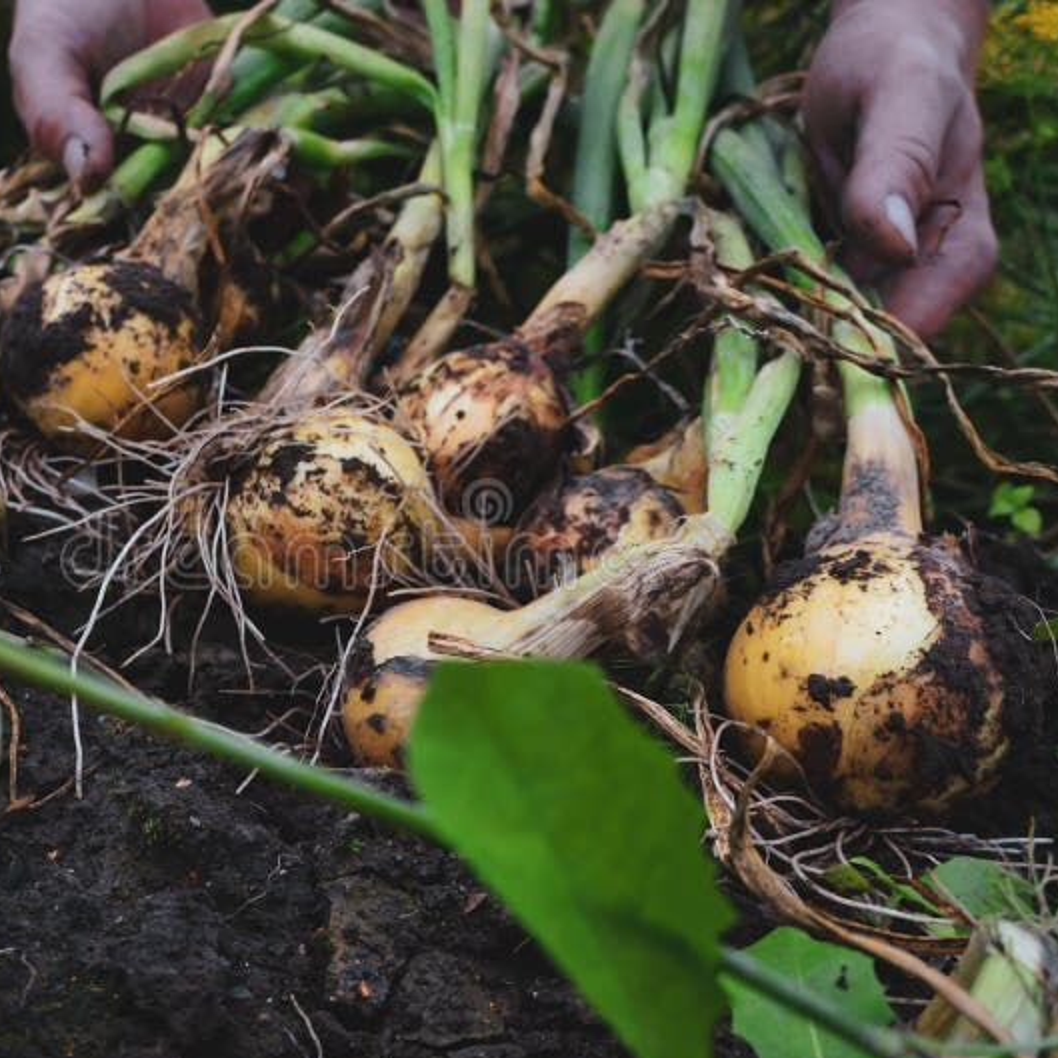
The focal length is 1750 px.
In camera coordinates, the onion at x=337, y=453 has a depth of 590 millimeters.
From where the picture was taken, the onion with soil on it at x=875, y=611 is about 533 millimeters away.
The true width of the onion with soil on it at x=875, y=611 is 88 millimeters.
